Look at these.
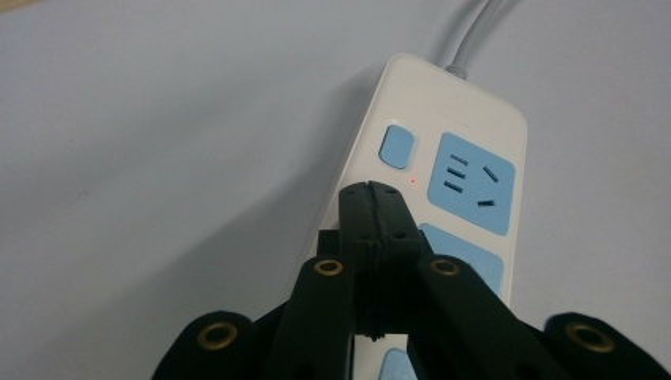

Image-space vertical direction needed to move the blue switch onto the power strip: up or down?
up
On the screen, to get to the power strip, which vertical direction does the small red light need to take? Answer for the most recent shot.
up
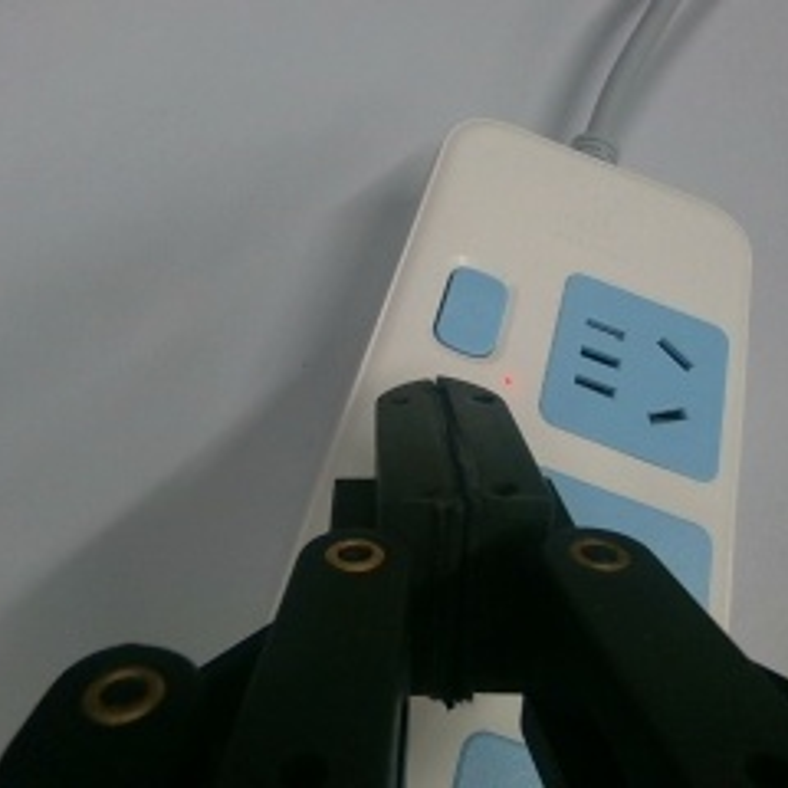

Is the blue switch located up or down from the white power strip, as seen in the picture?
down
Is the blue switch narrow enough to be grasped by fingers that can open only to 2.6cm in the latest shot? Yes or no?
yes
